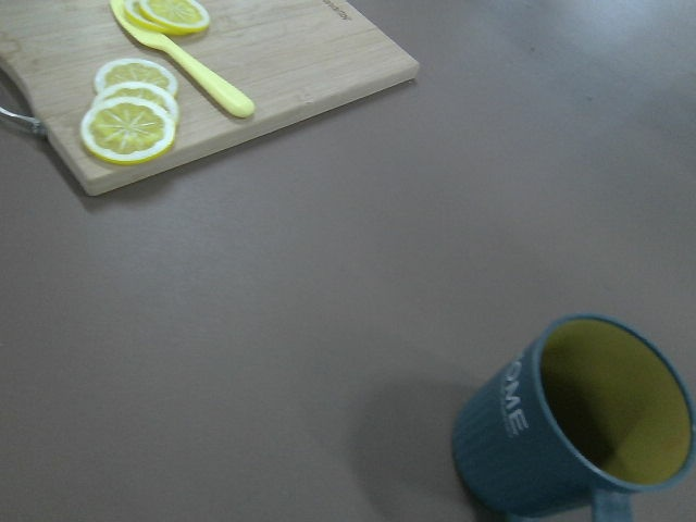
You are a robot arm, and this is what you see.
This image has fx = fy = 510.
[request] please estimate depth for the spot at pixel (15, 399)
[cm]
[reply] 25.2 cm
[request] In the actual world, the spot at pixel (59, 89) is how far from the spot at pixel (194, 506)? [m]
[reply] 0.296 m
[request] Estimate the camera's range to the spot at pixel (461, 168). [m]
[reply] 0.445 m
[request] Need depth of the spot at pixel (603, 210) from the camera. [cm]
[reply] 46.0 cm
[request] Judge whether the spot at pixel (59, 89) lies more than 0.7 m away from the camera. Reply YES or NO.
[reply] NO
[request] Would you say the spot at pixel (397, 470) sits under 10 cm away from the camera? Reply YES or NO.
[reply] NO
